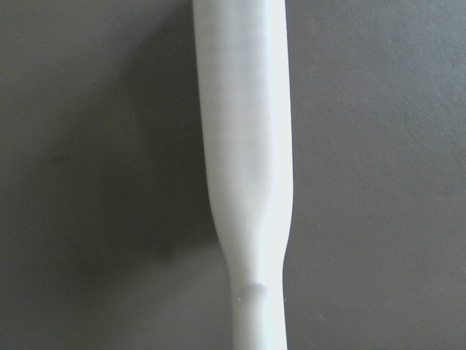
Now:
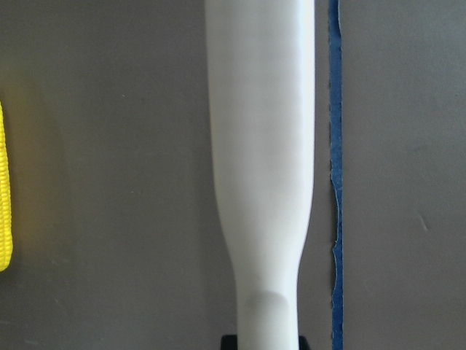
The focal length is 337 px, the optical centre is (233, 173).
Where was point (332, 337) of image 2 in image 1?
out of view
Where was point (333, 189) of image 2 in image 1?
out of view
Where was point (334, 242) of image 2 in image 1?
out of view
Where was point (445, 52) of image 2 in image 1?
[65, 28]
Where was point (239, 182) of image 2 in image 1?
moved
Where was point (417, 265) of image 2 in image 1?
[90, 319]
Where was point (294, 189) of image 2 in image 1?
moved
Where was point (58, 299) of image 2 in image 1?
out of view
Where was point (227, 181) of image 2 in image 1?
moved
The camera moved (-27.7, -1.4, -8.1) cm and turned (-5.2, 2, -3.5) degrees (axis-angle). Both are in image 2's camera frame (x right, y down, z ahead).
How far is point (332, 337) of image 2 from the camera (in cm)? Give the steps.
Same point in image 1: out of view, so can't triangulate
Depth by eye ≈ 32.5 cm
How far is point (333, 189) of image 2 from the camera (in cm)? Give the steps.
Same point in image 1: out of view, so can't triangulate
Depth by eye ≈ 29.8 cm
